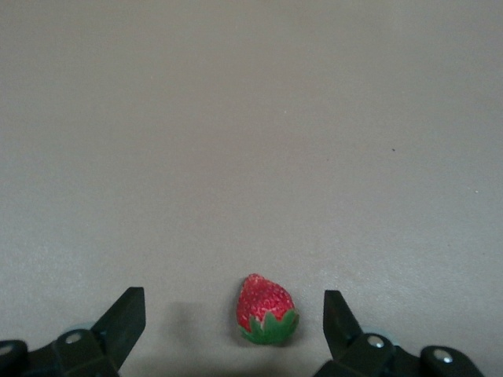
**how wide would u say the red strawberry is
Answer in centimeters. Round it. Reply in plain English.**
It's about 3 cm across.

